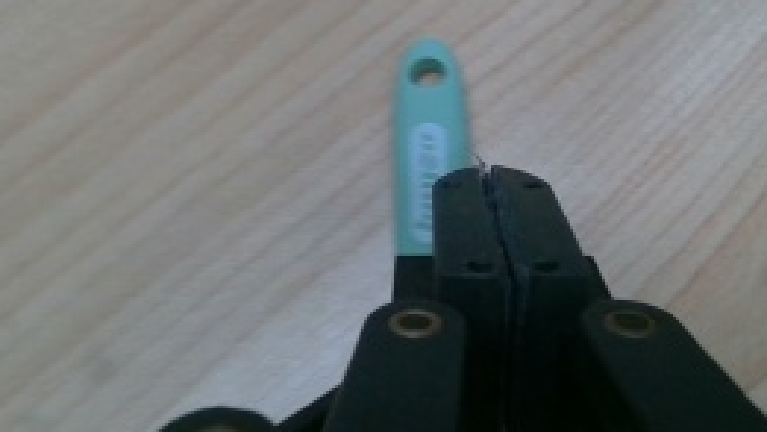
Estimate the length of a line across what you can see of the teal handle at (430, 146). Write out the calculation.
Real size ≈ 1.5 cm
Opposite edges: (395, 146), (468, 146)
Size in pixels = 468 - 395 = 73 px
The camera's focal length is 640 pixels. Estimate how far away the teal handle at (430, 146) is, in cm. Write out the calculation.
Depth = focal length * real size / size in pixels = 640 * 1.5 / 73 = 13.2 cm
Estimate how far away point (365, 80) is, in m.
0.141
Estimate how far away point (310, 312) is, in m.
0.126
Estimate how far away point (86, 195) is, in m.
0.139
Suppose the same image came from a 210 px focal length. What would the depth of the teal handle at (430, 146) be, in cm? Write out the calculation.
Depth = focal length * real size / size in pixels = 210 * 1.5 / 73 = 4.3 cm
